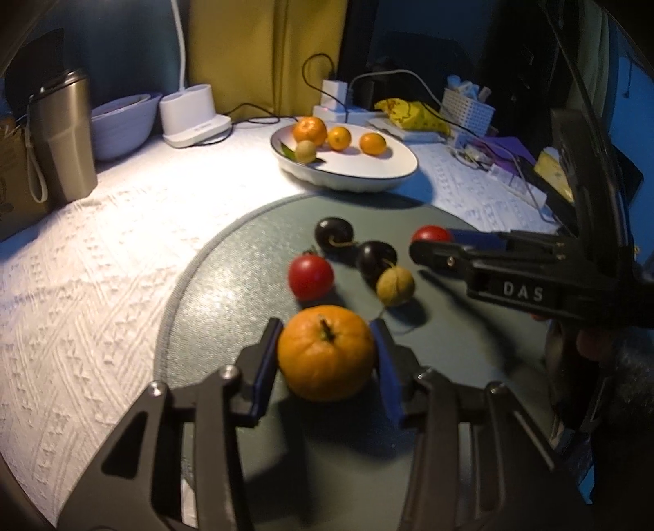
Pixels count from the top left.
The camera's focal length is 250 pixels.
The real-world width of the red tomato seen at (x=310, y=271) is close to 1 inch.
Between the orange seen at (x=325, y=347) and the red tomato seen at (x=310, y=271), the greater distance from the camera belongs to the red tomato.
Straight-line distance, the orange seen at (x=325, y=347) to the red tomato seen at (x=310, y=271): 2 inches.
